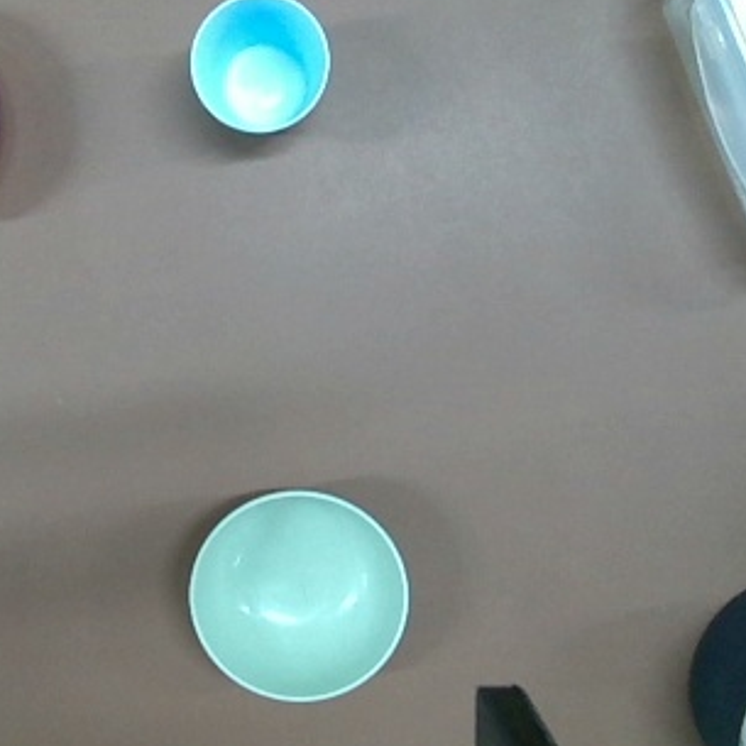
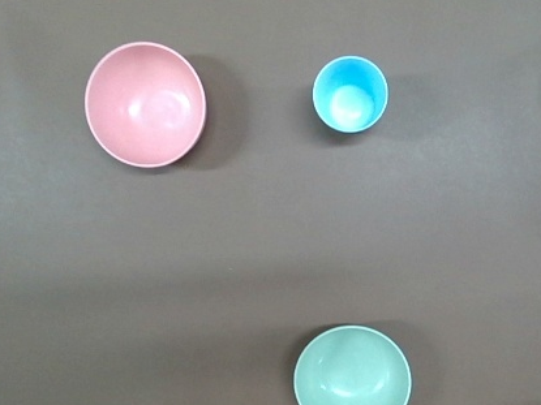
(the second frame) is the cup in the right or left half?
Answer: right
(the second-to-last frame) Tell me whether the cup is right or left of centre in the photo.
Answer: left
